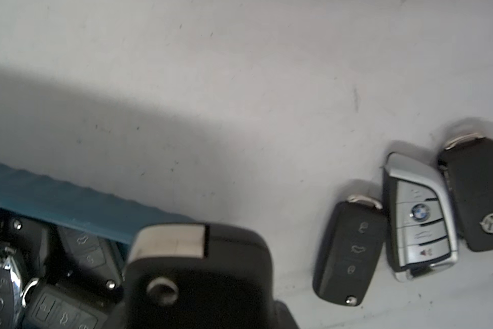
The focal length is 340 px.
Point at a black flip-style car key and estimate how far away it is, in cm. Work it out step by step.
Pixel: (200, 271)
Edge pixels: (127, 327), (271, 327)
Size in pixels = 271 - 127 = 144 px
Real size ~ 3.0 cm
Depth = focal length * real size / size in pixels = 340 * 3.0 / 144 = 7.1 cm
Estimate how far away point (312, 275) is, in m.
0.234
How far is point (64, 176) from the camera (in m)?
0.236
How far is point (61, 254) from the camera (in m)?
0.235
